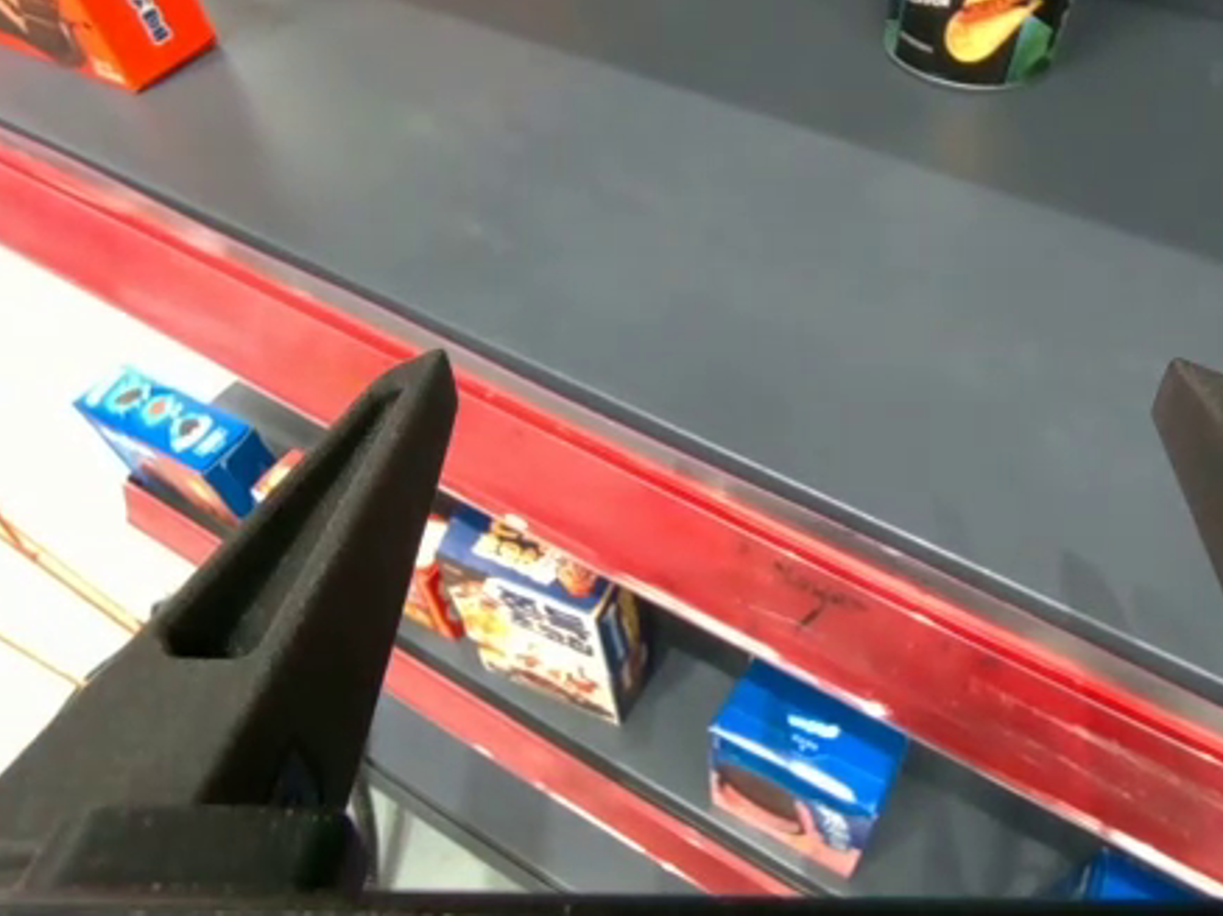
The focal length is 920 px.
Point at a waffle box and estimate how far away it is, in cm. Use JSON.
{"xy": [548, 618], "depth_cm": 51.4}
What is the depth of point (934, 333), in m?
0.291
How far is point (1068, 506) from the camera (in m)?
0.255
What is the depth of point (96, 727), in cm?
6.8
